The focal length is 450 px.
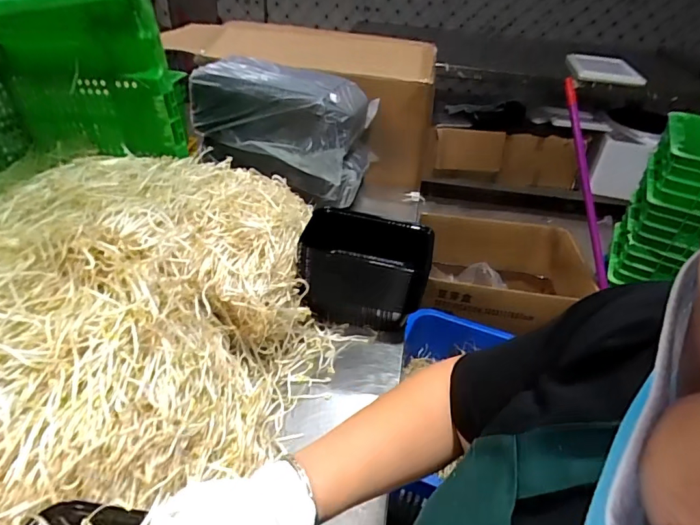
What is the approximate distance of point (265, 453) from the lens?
19.69 inches

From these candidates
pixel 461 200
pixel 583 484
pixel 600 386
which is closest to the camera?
pixel 583 484

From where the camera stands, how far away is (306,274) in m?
0.61

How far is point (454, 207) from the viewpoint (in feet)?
8.70

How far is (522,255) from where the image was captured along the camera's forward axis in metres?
1.65

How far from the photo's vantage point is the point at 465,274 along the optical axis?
5.278 ft

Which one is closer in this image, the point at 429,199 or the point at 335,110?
the point at 335,110

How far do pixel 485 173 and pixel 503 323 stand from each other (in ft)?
5.04

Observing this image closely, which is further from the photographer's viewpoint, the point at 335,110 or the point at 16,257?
the point at 335,110

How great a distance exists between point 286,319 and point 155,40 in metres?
0.48

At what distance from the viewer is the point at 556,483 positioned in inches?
8.14

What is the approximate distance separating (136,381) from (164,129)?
19.60 inches

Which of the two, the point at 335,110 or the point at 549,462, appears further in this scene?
the point at 335,110

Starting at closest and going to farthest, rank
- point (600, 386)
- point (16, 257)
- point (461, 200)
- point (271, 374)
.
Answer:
point (600, 386)
point (16, 257)
point (271, 374)
point (461, 200)

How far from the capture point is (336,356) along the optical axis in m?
0.63

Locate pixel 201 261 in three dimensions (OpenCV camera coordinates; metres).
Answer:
(-0.185, -0.002, 0.568)

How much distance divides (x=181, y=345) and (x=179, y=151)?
17.33 inches

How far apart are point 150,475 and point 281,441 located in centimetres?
15.1

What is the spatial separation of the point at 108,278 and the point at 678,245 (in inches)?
48.26

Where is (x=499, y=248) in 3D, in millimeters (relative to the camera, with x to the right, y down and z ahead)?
(553, -50, 1648)

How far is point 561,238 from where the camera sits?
160.8 centimetres

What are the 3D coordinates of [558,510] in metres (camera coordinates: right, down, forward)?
(0.096, 0.113, 0.202)

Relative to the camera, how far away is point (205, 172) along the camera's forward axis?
709 millimetres
